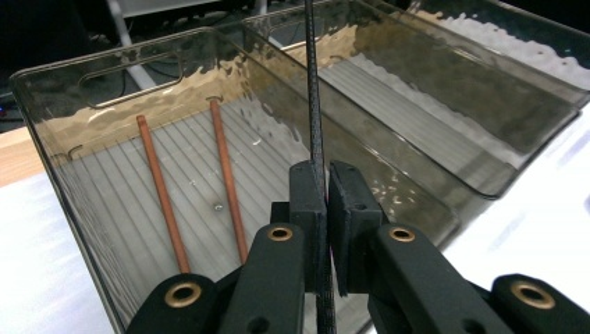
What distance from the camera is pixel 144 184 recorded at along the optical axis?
0.24 meters

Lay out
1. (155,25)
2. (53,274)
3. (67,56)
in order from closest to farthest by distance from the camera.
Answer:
(53,274)
(67,56)
(155,25)

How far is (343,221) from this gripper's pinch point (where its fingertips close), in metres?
0.04

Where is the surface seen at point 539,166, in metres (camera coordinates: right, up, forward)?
(0.245, 0.001, 0.301)

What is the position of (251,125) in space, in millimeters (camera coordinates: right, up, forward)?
(-43, 40, 298)

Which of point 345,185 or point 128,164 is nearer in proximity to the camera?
point 345,185

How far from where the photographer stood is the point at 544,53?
37.6 cm

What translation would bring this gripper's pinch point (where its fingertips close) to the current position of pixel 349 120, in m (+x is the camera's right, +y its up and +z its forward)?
(0.031, 0.042, 0.111)

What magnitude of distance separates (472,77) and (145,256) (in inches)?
13.00

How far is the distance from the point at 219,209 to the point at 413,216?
141 millimetres

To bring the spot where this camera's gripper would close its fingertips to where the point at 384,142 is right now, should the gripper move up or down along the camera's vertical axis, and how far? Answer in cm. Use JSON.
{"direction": "up", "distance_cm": 2.4}

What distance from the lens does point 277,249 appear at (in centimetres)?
6.5

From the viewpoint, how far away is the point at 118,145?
268 mm

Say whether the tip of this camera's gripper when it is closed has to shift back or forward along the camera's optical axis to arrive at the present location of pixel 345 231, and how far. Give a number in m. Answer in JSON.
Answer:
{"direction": "back", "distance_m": 0.036}

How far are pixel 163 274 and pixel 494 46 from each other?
48.2cm

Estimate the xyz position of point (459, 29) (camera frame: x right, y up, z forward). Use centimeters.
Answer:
(24.1, 20.1, 43.9)

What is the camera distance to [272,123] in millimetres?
264

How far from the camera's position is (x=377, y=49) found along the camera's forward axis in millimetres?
366

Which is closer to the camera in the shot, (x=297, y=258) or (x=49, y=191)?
(x=297, y=258)

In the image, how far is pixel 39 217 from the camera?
219 millimetres

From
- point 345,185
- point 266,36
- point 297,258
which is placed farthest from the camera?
point 266,36

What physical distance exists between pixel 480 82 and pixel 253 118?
22.5 cm

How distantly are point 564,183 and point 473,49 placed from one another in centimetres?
15.6

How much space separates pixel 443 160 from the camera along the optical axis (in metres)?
0.29

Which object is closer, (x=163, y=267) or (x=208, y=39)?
(x=163, y=267)

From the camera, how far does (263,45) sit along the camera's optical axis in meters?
0.27

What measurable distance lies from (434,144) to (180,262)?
0.848 feet
